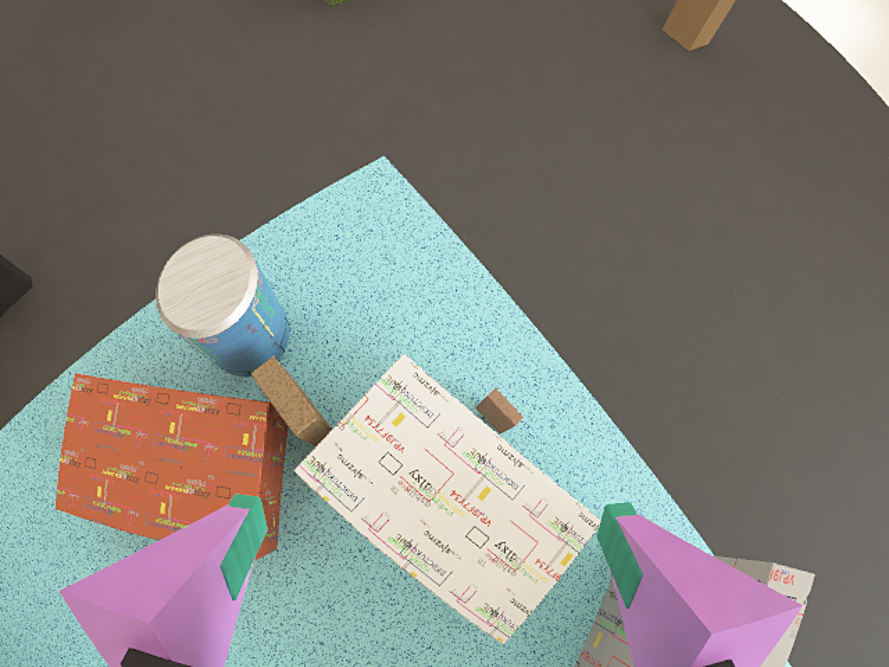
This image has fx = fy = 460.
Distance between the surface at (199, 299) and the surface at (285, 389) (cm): 8.0
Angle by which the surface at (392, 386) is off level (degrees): 0
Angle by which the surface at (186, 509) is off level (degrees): 0
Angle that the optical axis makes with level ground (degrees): 70
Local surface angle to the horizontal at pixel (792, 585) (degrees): 0
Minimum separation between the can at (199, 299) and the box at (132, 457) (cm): 2.7
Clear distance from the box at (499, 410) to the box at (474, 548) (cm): 1.7
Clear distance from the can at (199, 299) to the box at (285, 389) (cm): 2.3
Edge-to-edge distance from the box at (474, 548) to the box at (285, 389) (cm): 0.9
